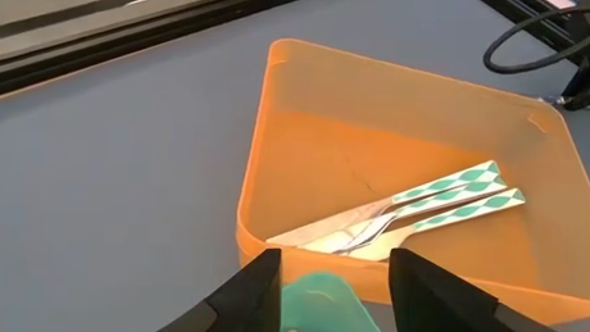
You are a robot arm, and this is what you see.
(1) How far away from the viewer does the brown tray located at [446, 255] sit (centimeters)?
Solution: around 31.9 centimeters
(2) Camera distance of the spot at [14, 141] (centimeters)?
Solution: around 30.5 centimeters
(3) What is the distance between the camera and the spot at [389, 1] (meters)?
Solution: around 0.543 meters
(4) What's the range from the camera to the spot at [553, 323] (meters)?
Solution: around 0.268 meters
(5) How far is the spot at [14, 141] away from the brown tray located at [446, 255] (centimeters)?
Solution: around 33.7 centimeters
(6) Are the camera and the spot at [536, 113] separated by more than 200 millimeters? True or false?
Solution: true
